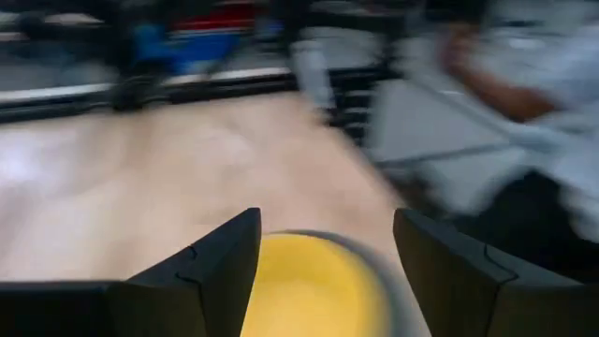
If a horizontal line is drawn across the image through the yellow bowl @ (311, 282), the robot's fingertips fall above it.
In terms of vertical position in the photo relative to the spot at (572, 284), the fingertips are further up.
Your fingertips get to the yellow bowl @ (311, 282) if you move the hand 0.00 m left, 0.12 m down and 0.12 m forward.
